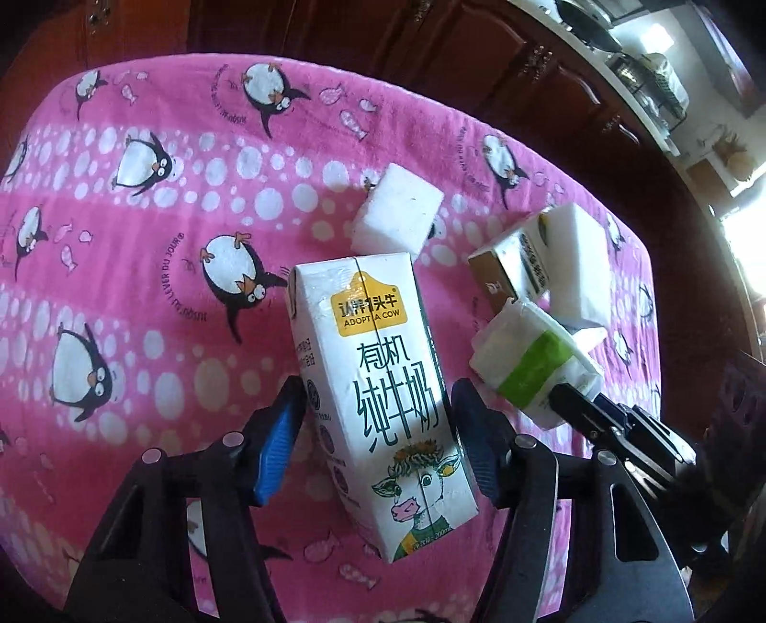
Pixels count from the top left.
The estimated width of the white milk carton at (371, 375) is 2 inches.
